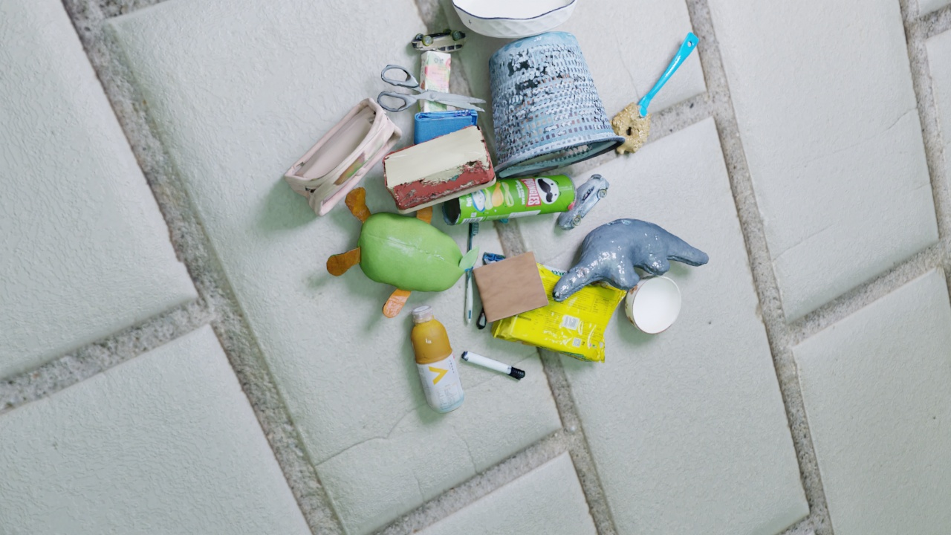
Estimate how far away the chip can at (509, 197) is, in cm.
117.3
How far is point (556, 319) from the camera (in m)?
1.226
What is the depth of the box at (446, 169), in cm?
107.7
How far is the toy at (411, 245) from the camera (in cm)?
114.3
